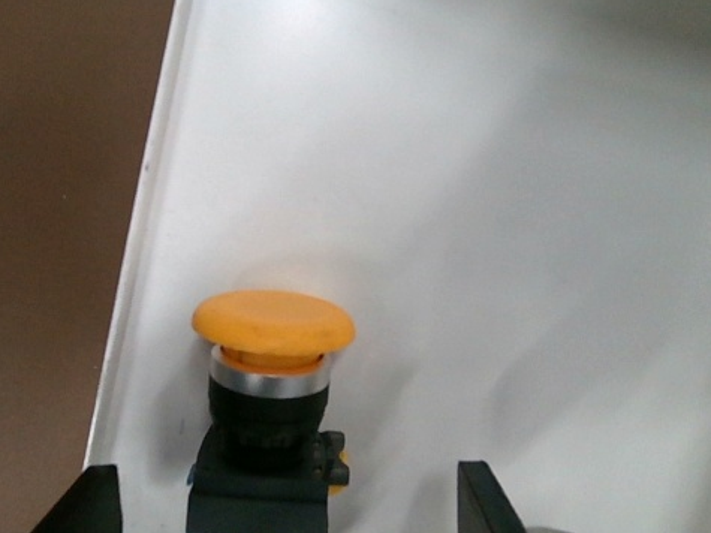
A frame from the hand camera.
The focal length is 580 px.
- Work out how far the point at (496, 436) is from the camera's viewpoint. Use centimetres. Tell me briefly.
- The depth of the point at (496, 436) is 16.3 cm.
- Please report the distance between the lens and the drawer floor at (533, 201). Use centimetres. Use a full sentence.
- Looking through the camera, the drawer floor at (533, 201) is about 15.3 cm away.
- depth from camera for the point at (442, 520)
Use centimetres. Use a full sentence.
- Along the camera's viewing axis, the point at (442, 520) is 16.6 cm out.
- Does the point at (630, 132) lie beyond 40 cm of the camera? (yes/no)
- No.
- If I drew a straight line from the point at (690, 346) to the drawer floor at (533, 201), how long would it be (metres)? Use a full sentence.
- The vector from the point at (690, 346) to the drawer floor at (533, 201) has a length of 0.062 m.
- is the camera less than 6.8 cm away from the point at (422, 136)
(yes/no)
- No.
